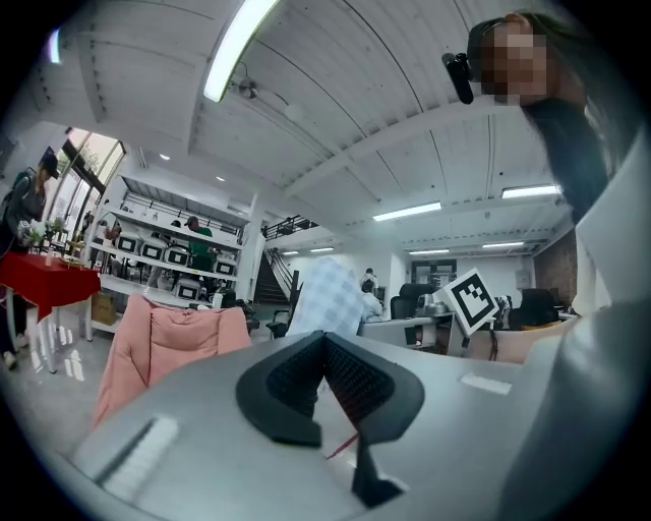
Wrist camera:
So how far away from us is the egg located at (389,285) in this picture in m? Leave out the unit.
Egg not visible
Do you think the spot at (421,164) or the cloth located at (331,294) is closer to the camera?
cloth located at (331,294)
